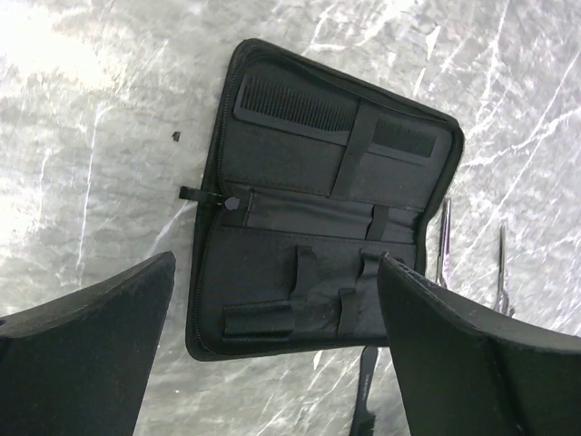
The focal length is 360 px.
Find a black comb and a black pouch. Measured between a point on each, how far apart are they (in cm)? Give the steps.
Black comb: at (364, 420), depth: about 38.4 cm
Black pouch: at (329, 168), depth: about 27.2 cm
Offset across the image: about 26.2 cm
Depth offset = 38.4 - 27.2 = 11.2 cm
Straight-line distance = sqrt(offset across the image^2 + depth offset^2) = sqrt(26.2^2 + 11.2^2) = 28.5 cm
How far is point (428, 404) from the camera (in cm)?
9.5
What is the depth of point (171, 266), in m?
0.146
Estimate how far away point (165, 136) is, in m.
0.222
